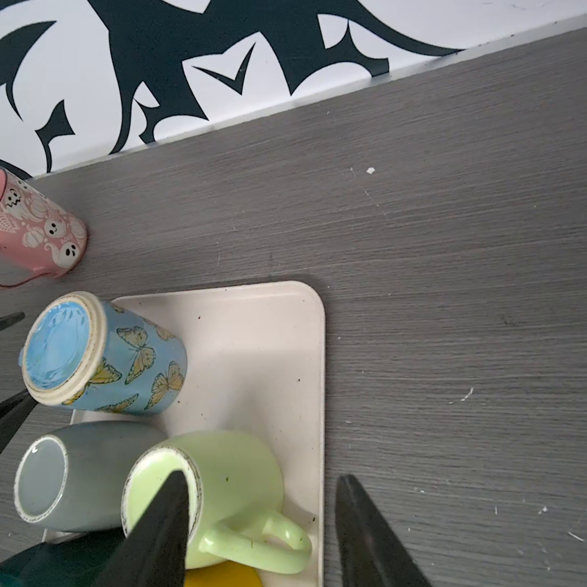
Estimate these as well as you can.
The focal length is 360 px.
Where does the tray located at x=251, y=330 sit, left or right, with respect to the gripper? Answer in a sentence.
In the photo, the tray located at x=251, y=330 is found to the left of the gripper.
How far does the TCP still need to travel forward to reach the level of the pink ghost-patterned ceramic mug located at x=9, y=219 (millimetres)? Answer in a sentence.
Ignoring sideways offset, the pink ghost-patterned ceramic mug located at x=9, y=219 is ahead of the fingertips along the approach axis by 322 millimetres.
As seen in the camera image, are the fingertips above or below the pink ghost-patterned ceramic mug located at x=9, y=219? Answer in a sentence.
In the camera image, the fingertips are below the pink ghost-patterned ceramic mug located at x=9, y=219.
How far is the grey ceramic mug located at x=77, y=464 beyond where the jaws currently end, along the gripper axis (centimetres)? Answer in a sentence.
Measured along the approach axis, the fingertips are short of the grey ceramic mug located at x=77, y=464 by 11.2 centimetres.
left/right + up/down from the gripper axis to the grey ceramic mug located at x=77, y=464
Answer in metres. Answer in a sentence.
The alignment correction needed for the grey ceramic mug located at x=77, y=464 in the end effector's frame is 0.136 metres to the left and 0.132 metres down.
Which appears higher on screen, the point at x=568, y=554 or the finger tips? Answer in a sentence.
In the 2D image, the finger tips appear higher than the point at x=568, y=554.
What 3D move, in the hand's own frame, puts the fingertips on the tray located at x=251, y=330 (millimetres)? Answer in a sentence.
The TCP reaches the tray located at x=251, y=330 after a tool-frame translation of 17 millimetres to the left, 103 millimetres down and 229 millimetres forward.
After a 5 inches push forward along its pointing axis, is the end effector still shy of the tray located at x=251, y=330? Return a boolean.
true
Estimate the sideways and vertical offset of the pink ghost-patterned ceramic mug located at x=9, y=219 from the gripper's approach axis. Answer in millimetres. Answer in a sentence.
The in-plane displacement from the gripper axis to the pink ghost-patterned ceramic mug located at x=9, y=219 amounts to 288 millimetres to the left and 28 millimetres down.
